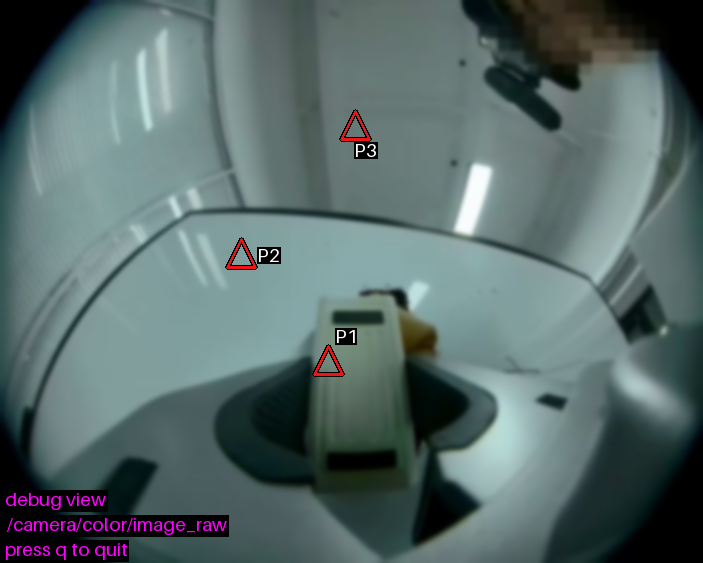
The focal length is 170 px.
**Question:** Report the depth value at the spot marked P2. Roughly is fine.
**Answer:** ~18 centimetres

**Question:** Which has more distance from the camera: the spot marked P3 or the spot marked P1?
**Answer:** the spot marked P3

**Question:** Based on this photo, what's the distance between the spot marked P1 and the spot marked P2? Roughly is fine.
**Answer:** ~19 centimetres

